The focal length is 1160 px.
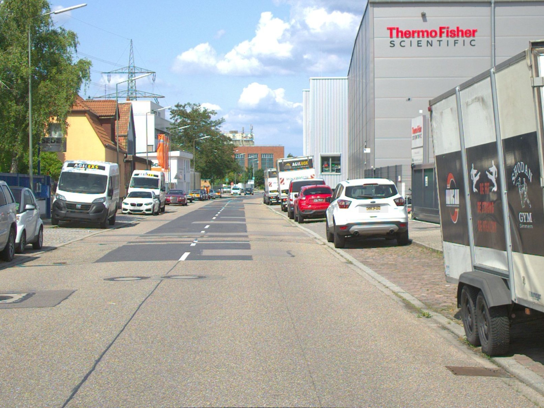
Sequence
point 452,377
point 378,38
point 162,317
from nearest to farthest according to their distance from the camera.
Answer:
point 452,377, point 162,317, point 378,38

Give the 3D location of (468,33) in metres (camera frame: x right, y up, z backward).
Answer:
(9.84, 8.51, -58.52)

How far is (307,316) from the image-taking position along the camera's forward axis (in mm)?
14108

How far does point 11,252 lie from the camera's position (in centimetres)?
2391

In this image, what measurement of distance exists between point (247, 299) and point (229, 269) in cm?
509

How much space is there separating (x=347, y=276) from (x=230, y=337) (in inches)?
349

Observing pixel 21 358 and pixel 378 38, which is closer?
pixel 21 358

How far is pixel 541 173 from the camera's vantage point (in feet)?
31.1

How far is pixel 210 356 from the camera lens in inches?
423

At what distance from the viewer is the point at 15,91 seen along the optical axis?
41.5 metres

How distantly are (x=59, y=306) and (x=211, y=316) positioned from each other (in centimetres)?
250

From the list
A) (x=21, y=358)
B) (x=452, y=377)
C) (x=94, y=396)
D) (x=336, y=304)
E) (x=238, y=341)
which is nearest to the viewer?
(x=94, y=396)

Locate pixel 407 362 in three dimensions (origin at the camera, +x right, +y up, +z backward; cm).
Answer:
(123, -144, -1063)

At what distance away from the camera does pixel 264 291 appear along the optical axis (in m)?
17.4

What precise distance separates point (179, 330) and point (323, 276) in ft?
27.5

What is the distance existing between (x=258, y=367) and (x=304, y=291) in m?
7.49

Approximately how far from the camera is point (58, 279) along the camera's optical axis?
1967cm

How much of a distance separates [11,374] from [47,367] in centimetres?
39

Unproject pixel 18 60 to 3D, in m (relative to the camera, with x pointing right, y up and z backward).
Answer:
(-8.86, 4.98, -40.56)

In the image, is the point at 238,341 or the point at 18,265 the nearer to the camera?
the point at 238,341

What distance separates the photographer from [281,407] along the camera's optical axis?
8.35 m

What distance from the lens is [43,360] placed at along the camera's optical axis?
10584 millimetres

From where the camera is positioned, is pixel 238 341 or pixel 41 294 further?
pixel 41 294
